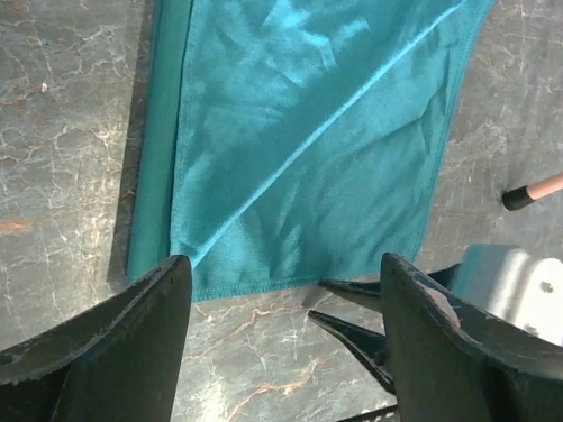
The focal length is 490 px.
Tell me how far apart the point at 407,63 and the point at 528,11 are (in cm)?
15.2

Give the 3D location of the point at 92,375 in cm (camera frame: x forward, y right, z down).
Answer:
(7.5, -2.9, 2.5)

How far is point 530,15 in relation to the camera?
402mm

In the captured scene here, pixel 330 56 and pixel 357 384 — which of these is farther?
pixel 357 384

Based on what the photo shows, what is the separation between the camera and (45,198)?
227mm

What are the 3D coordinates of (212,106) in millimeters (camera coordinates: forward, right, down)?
(259, -36, -56)

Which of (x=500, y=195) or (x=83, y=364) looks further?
(x=500, y=195)

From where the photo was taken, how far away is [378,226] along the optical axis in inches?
14.46

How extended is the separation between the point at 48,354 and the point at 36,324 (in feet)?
0.626

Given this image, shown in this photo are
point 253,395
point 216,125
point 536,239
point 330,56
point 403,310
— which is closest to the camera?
point 403,310

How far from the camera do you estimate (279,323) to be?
13.43 inches

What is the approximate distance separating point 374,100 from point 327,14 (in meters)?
0.070

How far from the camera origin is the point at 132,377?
9.3cm

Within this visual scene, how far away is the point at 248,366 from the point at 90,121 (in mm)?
197

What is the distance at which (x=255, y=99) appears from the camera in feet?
0.896

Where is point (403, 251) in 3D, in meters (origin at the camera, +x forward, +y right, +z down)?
(0.393, 0.100, 0.033)

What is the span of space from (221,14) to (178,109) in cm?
5.4

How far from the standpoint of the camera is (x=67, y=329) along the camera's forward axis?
0.295 feet

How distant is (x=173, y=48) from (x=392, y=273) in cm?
16.7

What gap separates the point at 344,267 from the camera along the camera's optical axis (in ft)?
1.171

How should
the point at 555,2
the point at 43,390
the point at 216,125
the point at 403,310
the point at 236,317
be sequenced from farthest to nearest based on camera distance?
the point at 555,2
the point at 236,317
the point at 216,125
the point at 403,310
the point at 43,390

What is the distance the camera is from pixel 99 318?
0.094 meters

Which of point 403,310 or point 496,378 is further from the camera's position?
point 403,310
